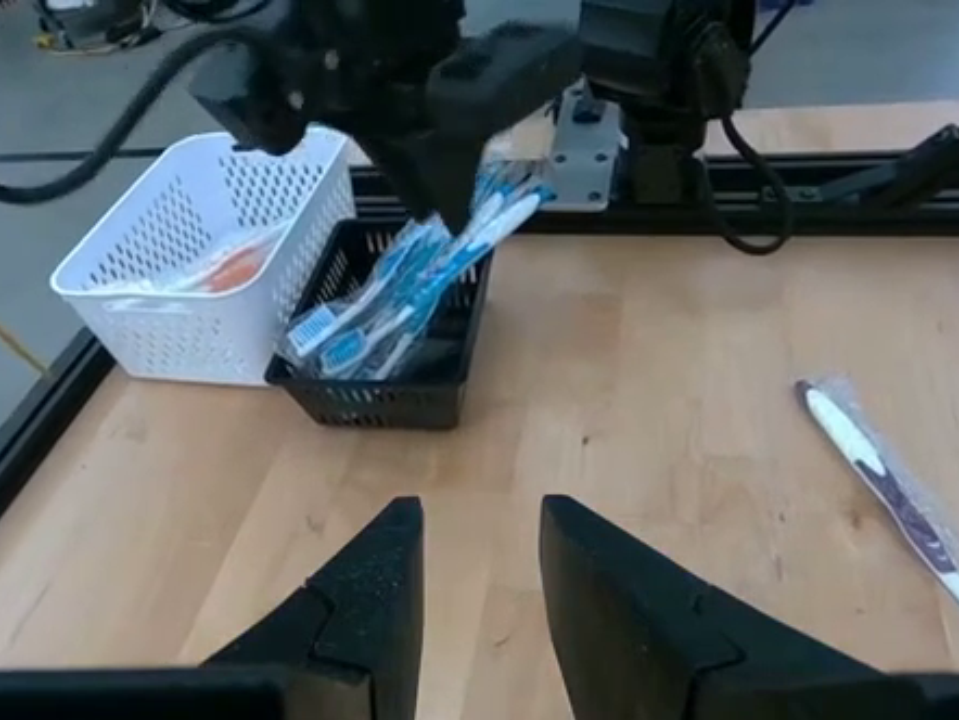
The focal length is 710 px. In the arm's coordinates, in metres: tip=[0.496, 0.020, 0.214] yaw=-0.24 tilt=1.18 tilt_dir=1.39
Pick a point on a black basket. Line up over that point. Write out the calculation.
Black basket: pixel (387, 356)
Where the gripper would land: below the picture
Gap right in the picture: about -0.049 m
Gap up in the picture: about 0.243 m
Picture right, in the arm's axes = (cos(yaw), sin(yaw)) = (cos(-0.24), sin(-0.24)) = (0.971, -0.238)
Picture up, in the arm's axes = (-sin(yaw), cos(yaw)) = (0.238, 0.971)
Move = gap right * picture right + gap up * picture up = -0.049 * (0.971, -0.238) + 0.243 * (0.238, 0.971) = (0.010, 0.248) m
Goal = tip + move = (0.496, 0.020) + (0.010, 0.248) = (0.506, 0.268) m
Length of the move = sqrt(0.010^2 + 0.248^2) = 0.248 m
Lined up already (within 0.02 m)? 0.248 >= 0.02, so no
